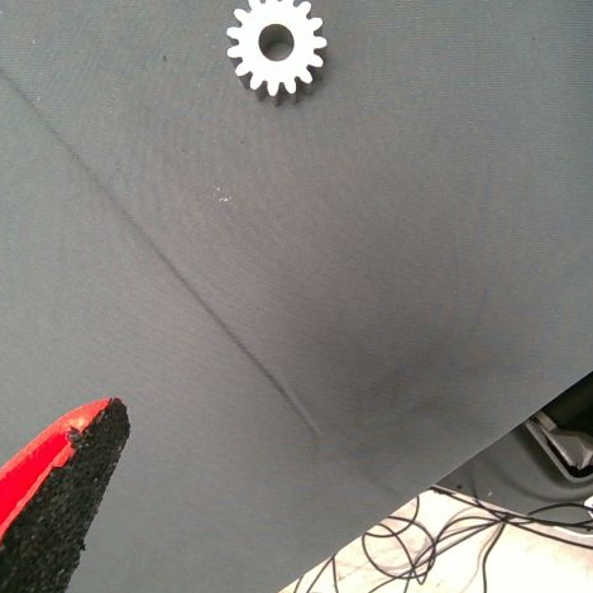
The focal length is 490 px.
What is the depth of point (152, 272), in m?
0.24
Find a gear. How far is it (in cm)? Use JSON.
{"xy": [275, 56], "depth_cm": 21.9}
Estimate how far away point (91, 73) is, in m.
0.23
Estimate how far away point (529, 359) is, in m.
0.26
